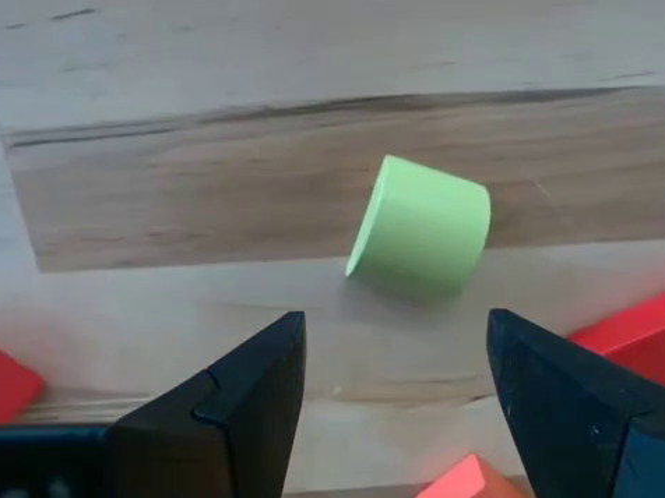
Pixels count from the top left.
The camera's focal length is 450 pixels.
1. Does the camera see the spot at <274, 127> from a shorter distance than the spot at <240, 380>? (yes/no)
No.
2. Say how far the spot at <394, 77> is from the spot at <240, 380>. (Unit: cm) Reply in plain English.
Straight line: 8.7 cm.
3. How far does the spot at <408, 131> sit from the spot at <488, 302>, in cm? Reply in plain English.
~5.9 cm
4. distance camera the spot at <2, 127>
(Unit: cm) Reply in plain English.
Roughly 12.1 cm.
